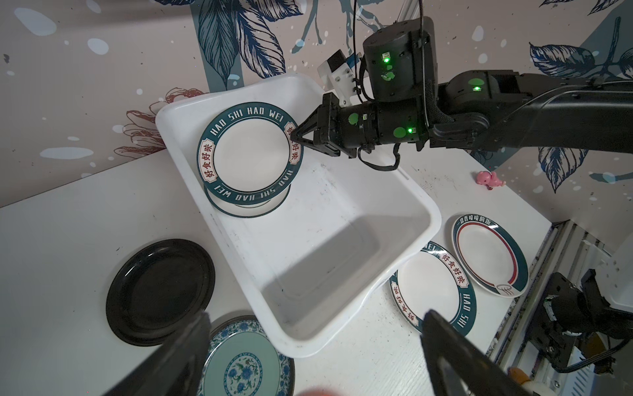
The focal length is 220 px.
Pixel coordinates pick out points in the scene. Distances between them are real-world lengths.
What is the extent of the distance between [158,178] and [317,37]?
510 mm

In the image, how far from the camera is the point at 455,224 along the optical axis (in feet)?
1.762

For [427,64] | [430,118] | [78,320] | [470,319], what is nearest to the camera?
[427,64]

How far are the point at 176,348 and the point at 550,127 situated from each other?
32.3 cm

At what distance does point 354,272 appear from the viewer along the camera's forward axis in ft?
1.435

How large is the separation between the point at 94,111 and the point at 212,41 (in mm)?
245

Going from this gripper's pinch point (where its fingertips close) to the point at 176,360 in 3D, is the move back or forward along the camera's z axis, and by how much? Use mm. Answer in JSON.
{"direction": "back", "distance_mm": 22}

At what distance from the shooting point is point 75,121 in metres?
0.390

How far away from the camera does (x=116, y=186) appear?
444 millimetres

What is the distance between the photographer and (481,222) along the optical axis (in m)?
0.552

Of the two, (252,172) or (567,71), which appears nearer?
(252,172)

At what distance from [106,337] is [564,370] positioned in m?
0.774

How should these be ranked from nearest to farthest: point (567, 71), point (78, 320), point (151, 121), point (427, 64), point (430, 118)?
point (427, 64) → point (430, 118) → point (78, 320) → point (151, 121) → point (567, 71)

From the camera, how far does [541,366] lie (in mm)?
413

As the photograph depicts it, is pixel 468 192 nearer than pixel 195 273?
No

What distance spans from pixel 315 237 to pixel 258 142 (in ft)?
0.686

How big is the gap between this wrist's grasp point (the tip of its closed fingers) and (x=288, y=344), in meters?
0.178

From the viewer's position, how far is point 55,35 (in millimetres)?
314

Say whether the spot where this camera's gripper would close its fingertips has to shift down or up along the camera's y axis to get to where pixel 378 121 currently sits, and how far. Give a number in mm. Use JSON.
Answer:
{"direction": "up", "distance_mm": 136}

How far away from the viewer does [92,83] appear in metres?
0.373

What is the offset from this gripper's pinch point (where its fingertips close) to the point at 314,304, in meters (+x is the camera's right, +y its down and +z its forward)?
(0.000, 0.133, 0.300)

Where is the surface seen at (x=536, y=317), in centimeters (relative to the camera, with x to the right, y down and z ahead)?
(45.1, 23.7, 45.3)

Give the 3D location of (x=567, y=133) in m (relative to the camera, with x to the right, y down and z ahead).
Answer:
(0.242, -0.053, 0.213)

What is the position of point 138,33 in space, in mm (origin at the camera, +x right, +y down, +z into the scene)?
(-293, -248, 369)

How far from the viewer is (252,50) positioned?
512mm

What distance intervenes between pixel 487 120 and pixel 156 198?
0.546 m
